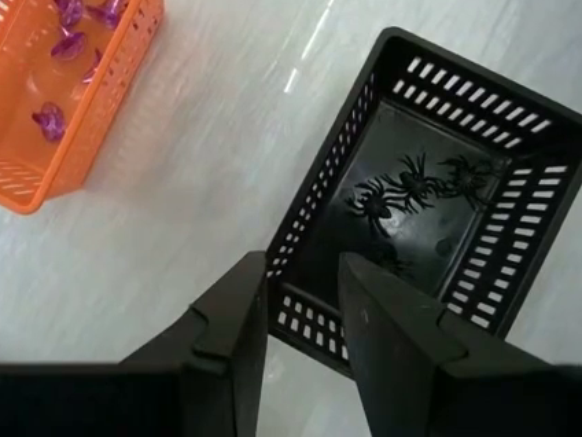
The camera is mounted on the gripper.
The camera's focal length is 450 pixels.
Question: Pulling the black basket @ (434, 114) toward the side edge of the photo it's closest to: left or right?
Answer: right

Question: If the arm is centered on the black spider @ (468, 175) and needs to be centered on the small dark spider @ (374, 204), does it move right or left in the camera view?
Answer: left

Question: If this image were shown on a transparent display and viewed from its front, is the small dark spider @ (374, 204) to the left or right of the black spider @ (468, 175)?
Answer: left

